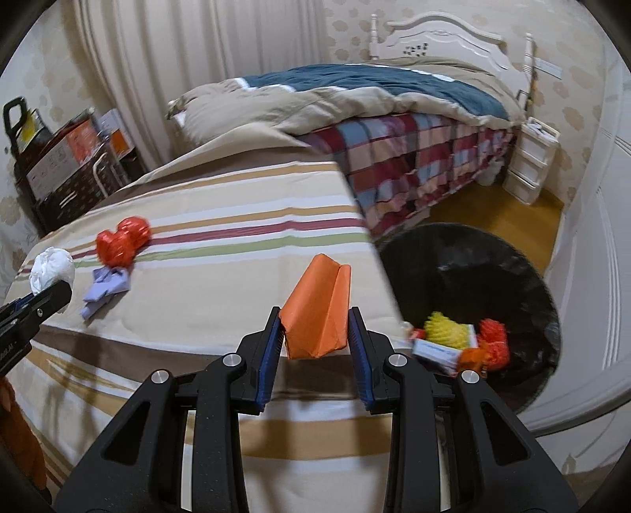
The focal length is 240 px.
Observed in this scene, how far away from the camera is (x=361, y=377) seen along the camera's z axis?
78mm

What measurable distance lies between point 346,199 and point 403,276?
145 millimetres

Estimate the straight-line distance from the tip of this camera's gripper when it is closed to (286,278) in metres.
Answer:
0.057

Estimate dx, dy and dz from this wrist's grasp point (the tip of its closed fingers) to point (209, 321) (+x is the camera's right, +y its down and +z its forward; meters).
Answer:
(-0.077, 0.011, 0.027)

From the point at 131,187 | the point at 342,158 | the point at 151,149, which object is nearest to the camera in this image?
the point at 131,187

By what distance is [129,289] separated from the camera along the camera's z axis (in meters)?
0.181

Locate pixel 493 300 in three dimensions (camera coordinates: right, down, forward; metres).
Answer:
(0.264, 0.068, 0.288)

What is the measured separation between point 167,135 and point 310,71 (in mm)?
1159

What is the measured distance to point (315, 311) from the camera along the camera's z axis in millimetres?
111

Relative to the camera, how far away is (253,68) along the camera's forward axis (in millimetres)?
1539

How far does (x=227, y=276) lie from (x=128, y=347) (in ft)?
0.351

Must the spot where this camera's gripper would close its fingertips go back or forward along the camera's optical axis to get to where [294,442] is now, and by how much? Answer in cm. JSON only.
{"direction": "back", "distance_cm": 2.8}

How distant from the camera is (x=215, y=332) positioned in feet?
0.494

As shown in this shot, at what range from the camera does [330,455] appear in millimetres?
95

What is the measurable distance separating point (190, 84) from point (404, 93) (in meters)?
1.681

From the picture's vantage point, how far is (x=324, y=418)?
0.359ft

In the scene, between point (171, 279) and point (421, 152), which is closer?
point (171, 279)

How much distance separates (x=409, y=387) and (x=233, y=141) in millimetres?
341

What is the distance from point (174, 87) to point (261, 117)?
5.362ft

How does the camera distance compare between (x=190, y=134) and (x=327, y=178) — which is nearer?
(x=327, y=178)

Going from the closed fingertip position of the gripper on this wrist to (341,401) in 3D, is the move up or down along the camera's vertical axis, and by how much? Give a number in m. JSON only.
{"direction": "down", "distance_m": 0.044}

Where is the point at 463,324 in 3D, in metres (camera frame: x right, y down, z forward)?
(0.212, 0.102, 0.296)

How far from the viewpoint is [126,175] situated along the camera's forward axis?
1258 millimetres

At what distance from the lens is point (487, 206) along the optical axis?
3.923 ft

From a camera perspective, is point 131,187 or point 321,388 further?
point 131,187

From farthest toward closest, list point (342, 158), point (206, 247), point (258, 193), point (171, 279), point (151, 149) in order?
point (151, 149), point (342, 158), point (258, 193), point (206, 247), point (171, 279)

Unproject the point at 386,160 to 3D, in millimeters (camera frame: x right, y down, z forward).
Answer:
(172, -231, 550)
